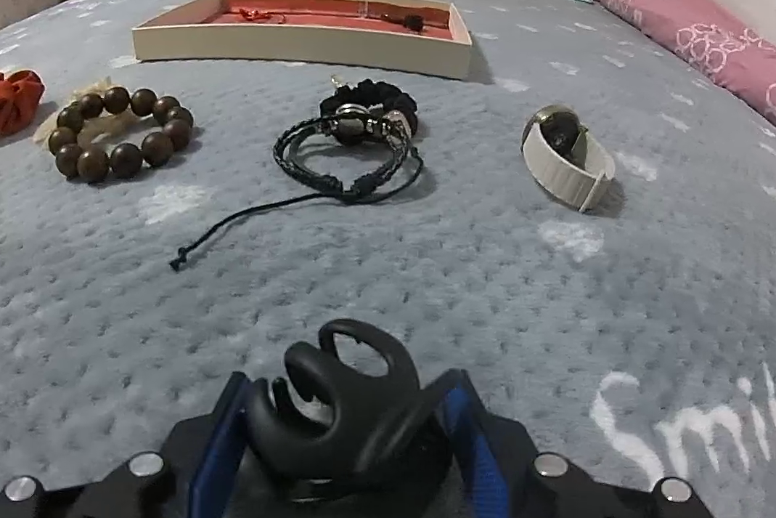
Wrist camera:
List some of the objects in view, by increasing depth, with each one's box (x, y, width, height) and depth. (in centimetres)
- white wristwatch: [521, 106, 95, 106], 21.3 cm
- black braided bracelet: [170, 110, 254, 162], 21.6 cm
- brown wooden bead bracelet: [47, 86, 147, 98], 21.6 cm
- beige scrunchie: [33, 77, 109, 73], 26.1 cm

